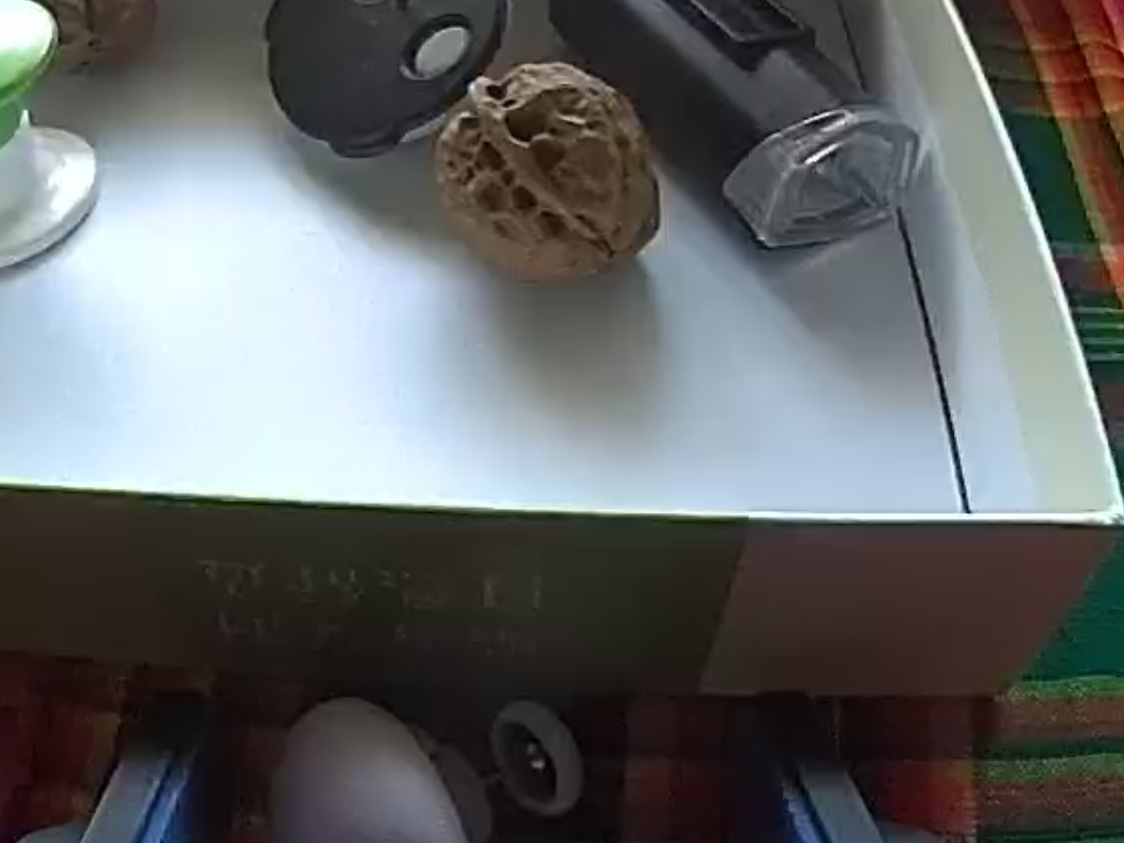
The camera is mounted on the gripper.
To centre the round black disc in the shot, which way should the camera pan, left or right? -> Left
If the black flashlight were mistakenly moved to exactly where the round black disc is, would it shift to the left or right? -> Left
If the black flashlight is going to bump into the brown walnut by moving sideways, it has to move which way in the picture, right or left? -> Left
